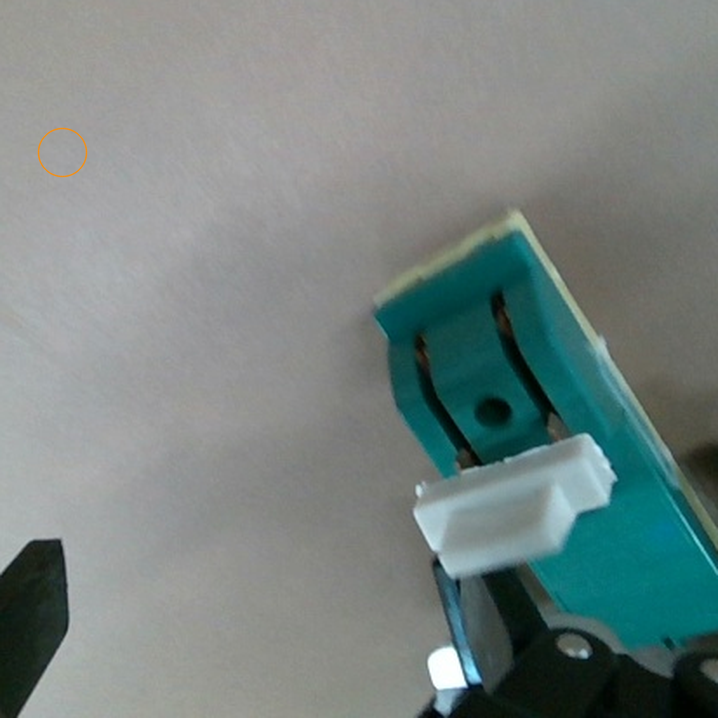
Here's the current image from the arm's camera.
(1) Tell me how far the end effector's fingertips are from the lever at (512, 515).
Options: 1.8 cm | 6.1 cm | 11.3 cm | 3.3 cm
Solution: 6.1 cm
